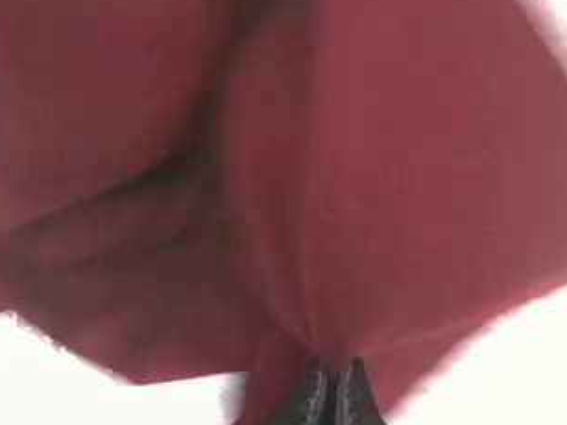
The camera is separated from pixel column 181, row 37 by 191mm.
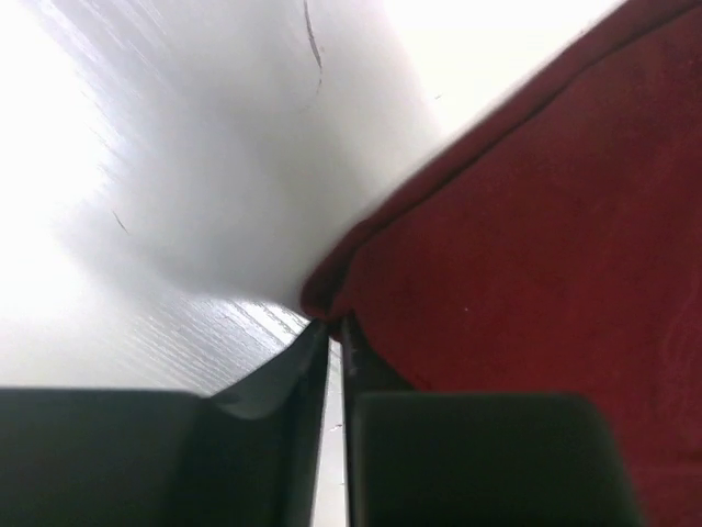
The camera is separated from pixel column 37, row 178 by 101mm.
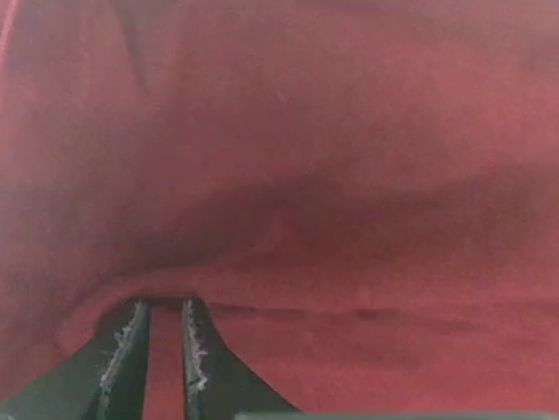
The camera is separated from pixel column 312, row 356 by 160mm.
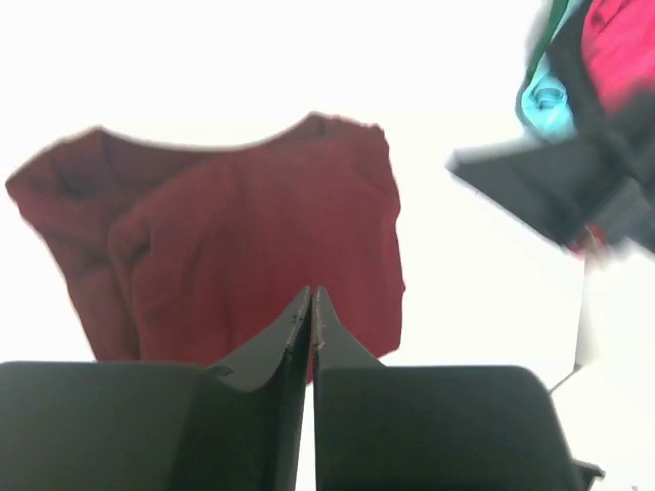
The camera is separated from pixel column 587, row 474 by 534mm.
